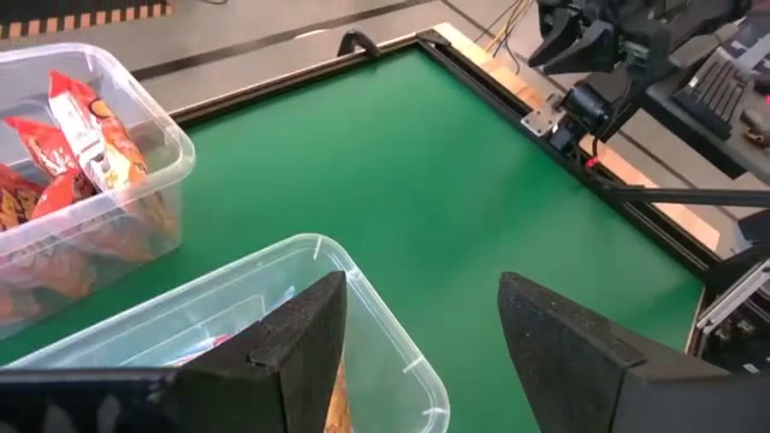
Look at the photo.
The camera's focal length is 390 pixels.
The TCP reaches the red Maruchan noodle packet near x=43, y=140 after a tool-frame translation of 33 centimeters left, 0 centimeters up and 27 centimeters forward.
